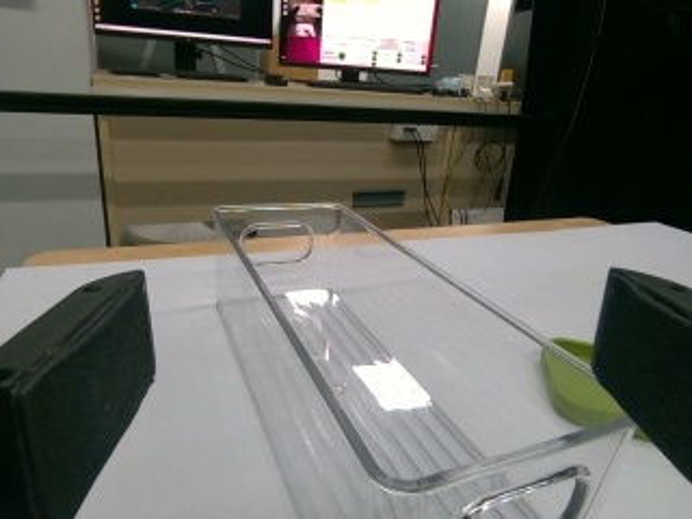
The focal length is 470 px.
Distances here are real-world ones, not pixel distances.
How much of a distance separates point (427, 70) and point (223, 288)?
1859mm

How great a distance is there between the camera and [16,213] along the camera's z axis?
123.7cm

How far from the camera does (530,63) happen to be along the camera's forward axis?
4.879ft

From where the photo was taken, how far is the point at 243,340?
0.258 metres

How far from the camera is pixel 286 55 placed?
70.38 inches

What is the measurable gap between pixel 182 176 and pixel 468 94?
1.167 m

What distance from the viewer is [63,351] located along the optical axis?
61mm

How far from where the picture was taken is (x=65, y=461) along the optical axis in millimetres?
60

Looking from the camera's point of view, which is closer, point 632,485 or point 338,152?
point 632,485

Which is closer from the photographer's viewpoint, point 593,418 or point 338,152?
point 593,418

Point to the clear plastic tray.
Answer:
[370, 390]

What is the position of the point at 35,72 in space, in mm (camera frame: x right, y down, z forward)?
(-793, -478, 1141)

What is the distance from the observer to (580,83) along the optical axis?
4.812 feet

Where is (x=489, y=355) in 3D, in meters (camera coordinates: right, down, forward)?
(0.065, 0.044, 0.216)

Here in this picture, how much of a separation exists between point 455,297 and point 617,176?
61.65 inches

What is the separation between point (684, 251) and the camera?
1.891ft

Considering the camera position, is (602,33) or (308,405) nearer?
(308,405)

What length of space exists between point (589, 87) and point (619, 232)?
1046mm
